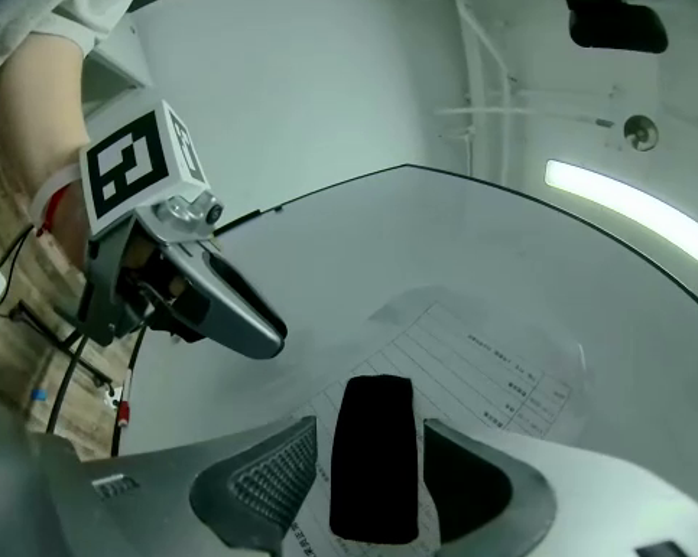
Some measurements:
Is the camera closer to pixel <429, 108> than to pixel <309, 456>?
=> Nope.
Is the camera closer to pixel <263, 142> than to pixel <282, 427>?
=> Nope.
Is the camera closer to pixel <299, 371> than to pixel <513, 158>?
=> Yep.
